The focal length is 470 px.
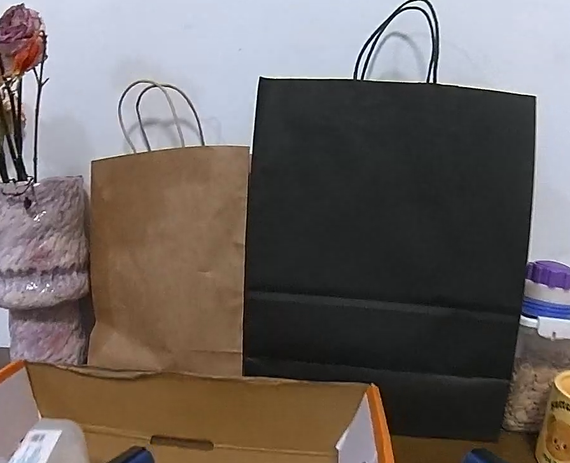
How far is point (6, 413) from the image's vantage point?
1.135 feet

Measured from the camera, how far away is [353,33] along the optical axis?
0.50 meters

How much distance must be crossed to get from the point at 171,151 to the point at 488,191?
0.32m

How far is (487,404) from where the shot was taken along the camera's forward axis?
0.39 meters

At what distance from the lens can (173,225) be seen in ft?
1.62

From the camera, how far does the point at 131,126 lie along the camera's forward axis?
56.5cm

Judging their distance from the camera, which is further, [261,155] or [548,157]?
[548,157]

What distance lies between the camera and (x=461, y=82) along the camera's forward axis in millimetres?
483

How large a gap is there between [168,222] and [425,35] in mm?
350

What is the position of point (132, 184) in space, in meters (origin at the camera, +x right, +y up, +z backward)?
(-0.171, 0.059, -0.516)

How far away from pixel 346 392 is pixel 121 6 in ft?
1.79

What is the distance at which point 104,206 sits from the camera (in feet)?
1.75

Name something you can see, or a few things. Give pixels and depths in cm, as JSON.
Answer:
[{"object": "black paper bag", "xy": [389, 257], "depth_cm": 40.4}, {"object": "lidded storage jar", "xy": [561, 352], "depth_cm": 38.1}]

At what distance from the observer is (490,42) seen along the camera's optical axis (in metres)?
0.47

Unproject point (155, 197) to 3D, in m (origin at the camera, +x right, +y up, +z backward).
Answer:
(-0.140, 0.041, -0.504)

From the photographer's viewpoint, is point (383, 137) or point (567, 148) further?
point (567, 148)

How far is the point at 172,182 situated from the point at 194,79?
0.454 feet

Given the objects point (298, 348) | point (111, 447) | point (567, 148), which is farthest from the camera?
point (567, 148)
